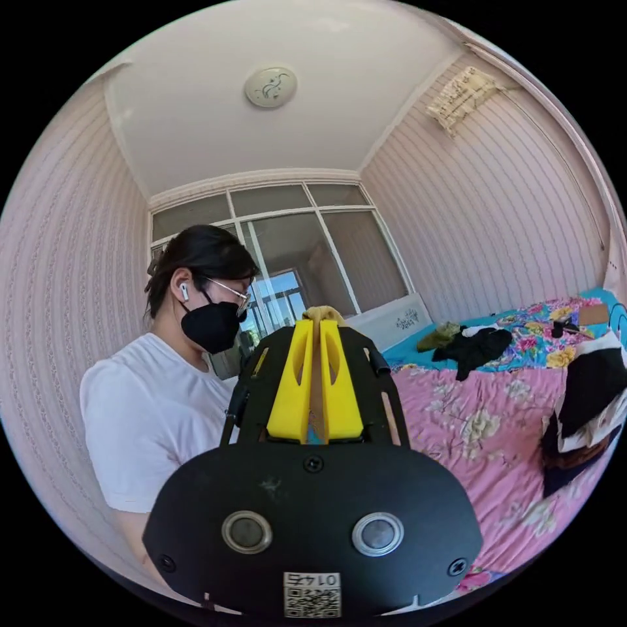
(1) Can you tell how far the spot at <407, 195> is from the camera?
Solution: Roughly 167 centimetres.
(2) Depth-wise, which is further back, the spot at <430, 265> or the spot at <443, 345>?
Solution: The spot at <430, 265>.
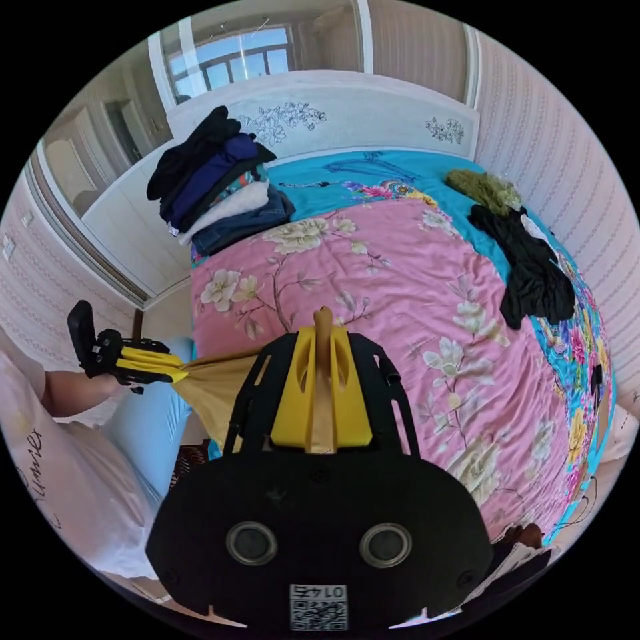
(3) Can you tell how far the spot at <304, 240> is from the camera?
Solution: Roughly 45 centimetres.
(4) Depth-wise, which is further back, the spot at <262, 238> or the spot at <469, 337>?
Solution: The spot at <262, 238>.
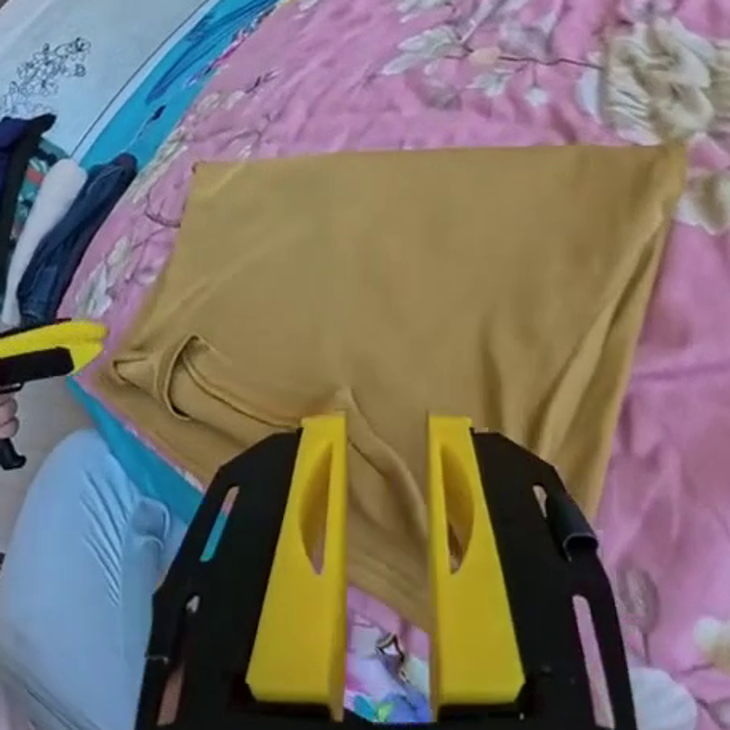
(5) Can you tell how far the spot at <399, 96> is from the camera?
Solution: Roughly 38 centimetres.
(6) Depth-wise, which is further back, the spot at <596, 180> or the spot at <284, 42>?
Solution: The spot at <284, 42>.
